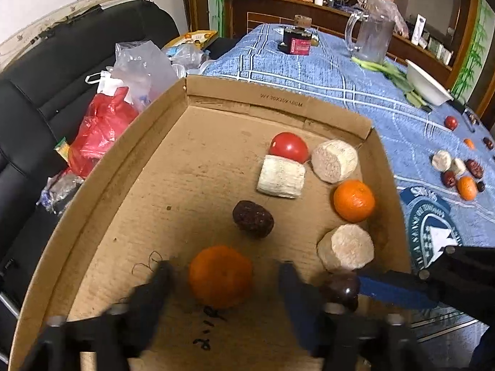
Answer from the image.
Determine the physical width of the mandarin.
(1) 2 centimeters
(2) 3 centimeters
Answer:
2
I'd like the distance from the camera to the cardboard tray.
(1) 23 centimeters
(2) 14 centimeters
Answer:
2
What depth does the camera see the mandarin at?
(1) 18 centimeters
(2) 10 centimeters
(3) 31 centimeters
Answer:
2
